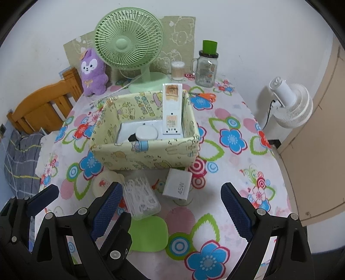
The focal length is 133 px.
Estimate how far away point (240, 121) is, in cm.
36.2
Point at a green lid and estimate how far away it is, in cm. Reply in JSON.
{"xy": [149, 236], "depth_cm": 19.9}
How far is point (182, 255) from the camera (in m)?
0.182
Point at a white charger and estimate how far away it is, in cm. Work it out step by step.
Pixel: (178, 184)
Opposite edges: (165, 181), (189, 186)
Span in the image = sqrt((189 - 165)^2 + (186 - 181)^2) = 25 px
Real span ≈ 4.6 cm
Depth = focal length * real span / span in the image = 133 * 4.6 / 25 = 24.5 cm
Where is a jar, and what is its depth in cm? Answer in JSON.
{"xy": [206, 69], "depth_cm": 40.5}
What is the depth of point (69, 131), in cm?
36.6
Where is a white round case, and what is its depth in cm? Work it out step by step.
Pixel: (147, 133)
Opposite edges: (135, 132), (158, 132)
Span in the image = 158 - 135 = 23 px
Real span ≈ 5.4 cm
Depth = focal length * real span / span in the image = 133 * 5.4 / 23 = 31.2 cm
